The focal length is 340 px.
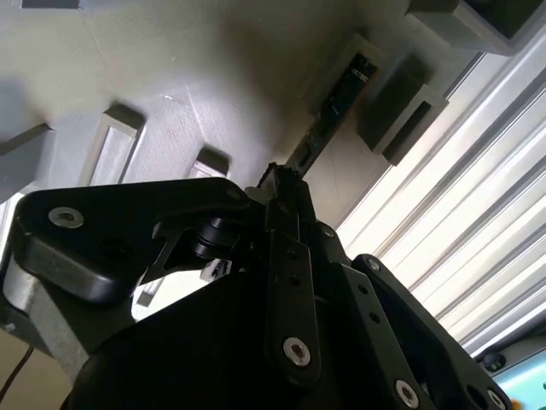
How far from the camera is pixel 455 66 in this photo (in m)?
0.159

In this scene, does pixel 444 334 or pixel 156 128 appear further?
pixel 156 128

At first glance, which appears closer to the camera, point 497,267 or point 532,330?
point 497,267

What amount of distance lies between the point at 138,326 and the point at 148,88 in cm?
12.7

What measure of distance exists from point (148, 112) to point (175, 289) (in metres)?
0.125

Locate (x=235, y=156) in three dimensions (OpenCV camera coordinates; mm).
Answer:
(-19, -25, 177)

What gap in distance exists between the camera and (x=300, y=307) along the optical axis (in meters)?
0.074

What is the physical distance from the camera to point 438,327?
9.4 centimetres

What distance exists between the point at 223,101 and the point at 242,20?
3.6 centimetres

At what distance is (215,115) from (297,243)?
9.4 centimetres

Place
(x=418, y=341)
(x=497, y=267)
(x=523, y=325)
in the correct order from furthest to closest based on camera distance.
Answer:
(x=523, y=325), (x=497, y=267), (x=418, y=341)

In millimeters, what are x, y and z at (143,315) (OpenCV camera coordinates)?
(-94, 81, 245)

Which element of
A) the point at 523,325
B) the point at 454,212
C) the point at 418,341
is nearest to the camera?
the point at 418,341

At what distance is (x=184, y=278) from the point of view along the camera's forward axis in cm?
22.9

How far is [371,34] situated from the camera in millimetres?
150

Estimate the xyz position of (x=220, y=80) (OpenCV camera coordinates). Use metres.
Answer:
(-0.024, -0.058, 0.157)

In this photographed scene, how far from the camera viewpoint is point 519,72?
165 mm

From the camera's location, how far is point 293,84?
0.160 m

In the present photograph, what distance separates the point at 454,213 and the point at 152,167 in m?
0.180

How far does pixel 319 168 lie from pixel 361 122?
3.2 centimetres

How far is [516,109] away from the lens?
0.572 feet

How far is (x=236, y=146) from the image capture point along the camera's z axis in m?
0.174
